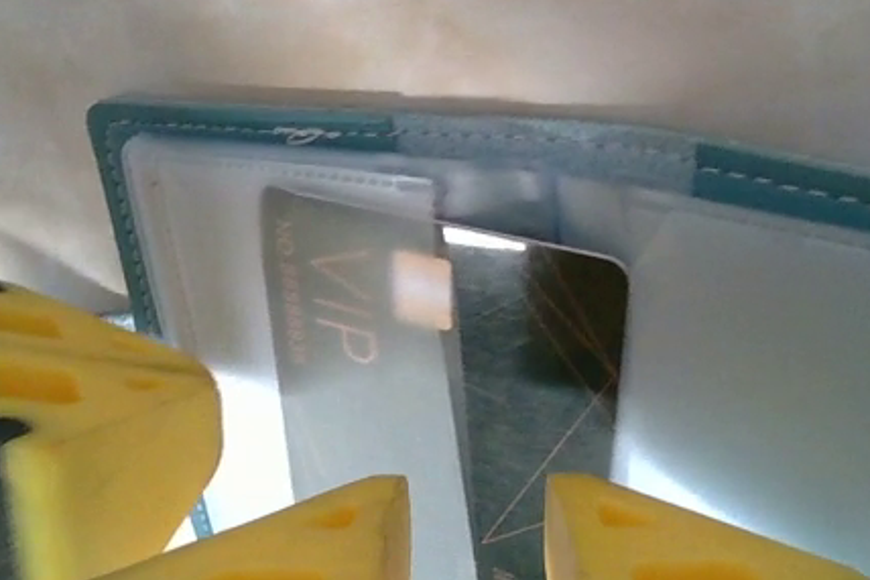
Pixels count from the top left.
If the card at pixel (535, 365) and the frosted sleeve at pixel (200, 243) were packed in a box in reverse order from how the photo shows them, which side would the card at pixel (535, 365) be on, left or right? left
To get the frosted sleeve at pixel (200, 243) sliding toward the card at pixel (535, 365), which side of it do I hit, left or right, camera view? left
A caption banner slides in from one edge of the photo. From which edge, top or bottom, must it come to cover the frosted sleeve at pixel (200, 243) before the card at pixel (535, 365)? top
